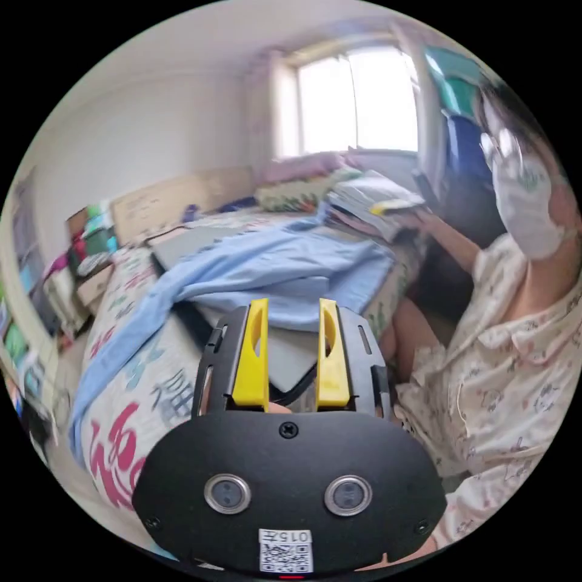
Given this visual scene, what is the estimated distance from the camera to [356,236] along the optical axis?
68.8 cm

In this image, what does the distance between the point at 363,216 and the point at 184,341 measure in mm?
750

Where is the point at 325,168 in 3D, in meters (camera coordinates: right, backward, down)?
(0.226, -1.020, -0.934)

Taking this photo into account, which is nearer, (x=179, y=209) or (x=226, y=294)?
(x=226, y=294)

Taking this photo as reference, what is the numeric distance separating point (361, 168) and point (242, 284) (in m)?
1.580

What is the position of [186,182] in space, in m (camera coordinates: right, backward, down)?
(-1.336, -1.579, -1.425)

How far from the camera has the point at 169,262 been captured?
64.0 cm

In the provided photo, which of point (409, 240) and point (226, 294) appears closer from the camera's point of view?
point (226, 294)

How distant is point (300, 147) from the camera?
1.651 metres

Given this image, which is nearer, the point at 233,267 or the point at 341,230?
the point at 233,267

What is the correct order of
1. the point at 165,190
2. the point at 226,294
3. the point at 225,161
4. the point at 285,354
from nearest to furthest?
the point at 285,354 → the point at 226,294 → the point at 165,190 → the point at 225,161

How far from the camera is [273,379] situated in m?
0.224

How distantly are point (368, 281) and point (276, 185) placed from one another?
4.549 ft

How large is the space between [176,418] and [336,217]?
3.030 ft

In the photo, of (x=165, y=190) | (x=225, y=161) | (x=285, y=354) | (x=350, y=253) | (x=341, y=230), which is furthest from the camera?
(x=225, y=161)

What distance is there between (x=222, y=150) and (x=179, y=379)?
2.669m

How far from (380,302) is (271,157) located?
2126 millimetres

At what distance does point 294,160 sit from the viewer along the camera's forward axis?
1156mm

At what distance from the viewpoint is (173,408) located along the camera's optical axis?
0.186 meters

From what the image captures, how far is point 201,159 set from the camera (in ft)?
5.140

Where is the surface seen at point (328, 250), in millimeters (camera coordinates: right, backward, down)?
(114, -539, -154)

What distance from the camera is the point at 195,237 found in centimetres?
94.5

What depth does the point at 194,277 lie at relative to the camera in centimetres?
46.9
